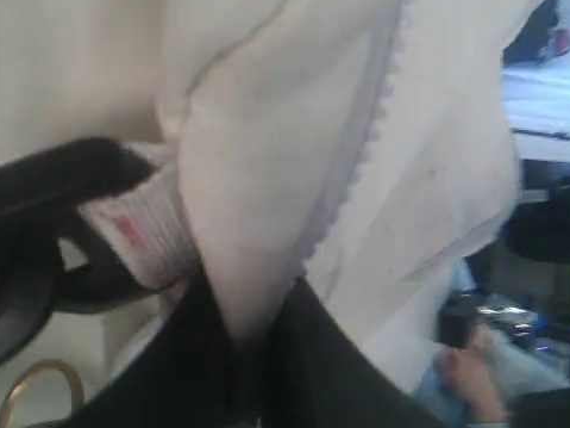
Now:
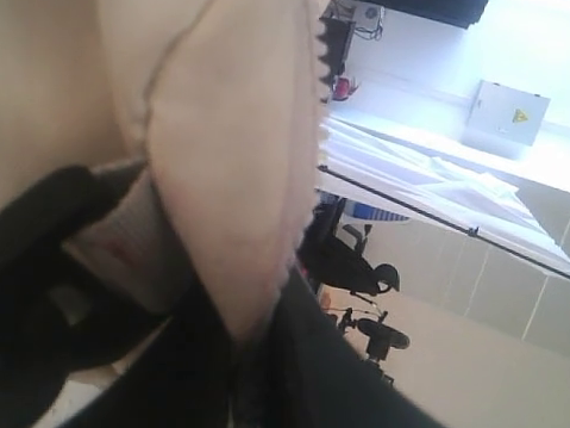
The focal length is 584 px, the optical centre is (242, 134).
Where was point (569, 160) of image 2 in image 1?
out of view
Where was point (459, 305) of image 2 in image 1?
out of view
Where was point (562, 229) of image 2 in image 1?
out of view
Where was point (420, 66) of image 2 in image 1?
out of view
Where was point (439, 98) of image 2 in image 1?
out of view
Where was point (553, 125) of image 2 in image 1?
out of view
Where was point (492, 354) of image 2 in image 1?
out of view
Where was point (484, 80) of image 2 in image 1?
out of view
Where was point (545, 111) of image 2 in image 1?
out of view
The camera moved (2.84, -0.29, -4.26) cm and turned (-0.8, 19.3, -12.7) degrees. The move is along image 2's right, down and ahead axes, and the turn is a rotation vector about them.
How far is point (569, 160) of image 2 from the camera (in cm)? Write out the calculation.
In image 1: out of view, so can't triangulate
Estimated depth ≈ 339.6 cm
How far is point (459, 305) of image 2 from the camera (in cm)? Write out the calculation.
In image 1: out of view, so can't triangulate
Estimated depth ≈ 340.1 cm
